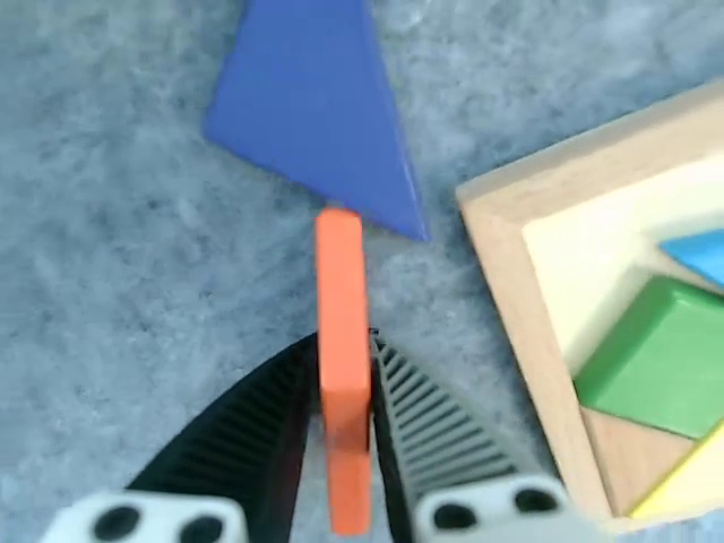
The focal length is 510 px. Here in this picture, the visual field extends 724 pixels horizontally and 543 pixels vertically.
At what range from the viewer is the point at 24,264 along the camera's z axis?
111 millimetres

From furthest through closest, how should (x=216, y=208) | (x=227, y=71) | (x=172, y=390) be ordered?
(x=172, y=390) → (x=216, y=208) → (x=227, y=71)

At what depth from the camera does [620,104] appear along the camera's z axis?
0.315ft

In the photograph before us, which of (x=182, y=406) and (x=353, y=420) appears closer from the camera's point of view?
(x=353, y=420)

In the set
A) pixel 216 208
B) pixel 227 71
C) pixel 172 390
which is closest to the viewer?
pixel 227 71

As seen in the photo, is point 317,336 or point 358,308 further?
point 317,336

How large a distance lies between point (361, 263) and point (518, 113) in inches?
1.61

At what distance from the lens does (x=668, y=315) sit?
0.354 feet

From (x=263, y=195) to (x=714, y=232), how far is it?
9.4cm

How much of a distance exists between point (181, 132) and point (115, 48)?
0.017m

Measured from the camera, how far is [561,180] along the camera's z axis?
0.311 feet

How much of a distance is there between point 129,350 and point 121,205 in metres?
0.038

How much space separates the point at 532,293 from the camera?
10.8 cm

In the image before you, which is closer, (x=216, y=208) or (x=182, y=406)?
(x=216, y=208)

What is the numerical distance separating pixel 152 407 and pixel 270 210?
0.211 feet

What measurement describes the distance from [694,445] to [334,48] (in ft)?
0.424

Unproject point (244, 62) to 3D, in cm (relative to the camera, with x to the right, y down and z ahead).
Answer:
(-1.9, -3.4, 8.4)

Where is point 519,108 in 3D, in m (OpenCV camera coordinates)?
(0.030, -0.031, 0.096)

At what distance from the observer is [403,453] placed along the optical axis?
0.286ft

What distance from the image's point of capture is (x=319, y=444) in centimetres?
13.8

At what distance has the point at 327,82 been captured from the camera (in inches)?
3.36

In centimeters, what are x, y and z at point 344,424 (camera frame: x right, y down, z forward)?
(-0.3, 3.1, 10.4)

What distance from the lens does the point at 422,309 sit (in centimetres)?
11.8
